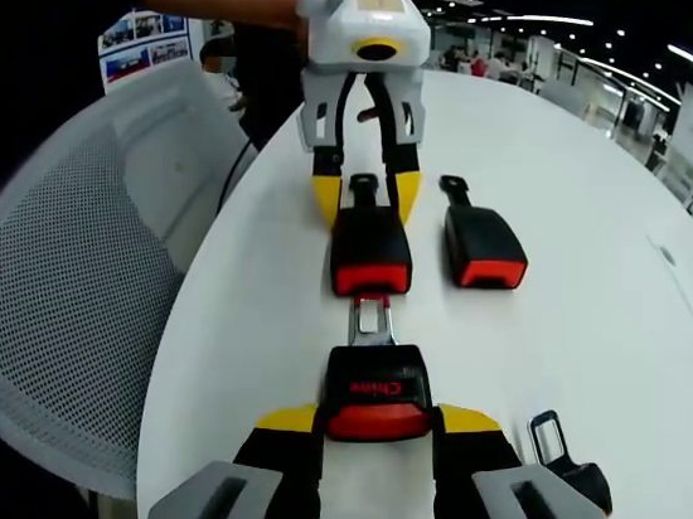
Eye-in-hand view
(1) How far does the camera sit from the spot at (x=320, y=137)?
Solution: Approx. 183 millimeters
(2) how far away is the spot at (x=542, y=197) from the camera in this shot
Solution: Approx. 253 millimeters
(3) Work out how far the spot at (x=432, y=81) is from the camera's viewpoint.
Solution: Approx. 810 millimeters
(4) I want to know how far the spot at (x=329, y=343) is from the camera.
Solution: Approx. 155 millimeters
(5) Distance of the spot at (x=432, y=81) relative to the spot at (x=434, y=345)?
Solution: Approx. 1021 millimeters
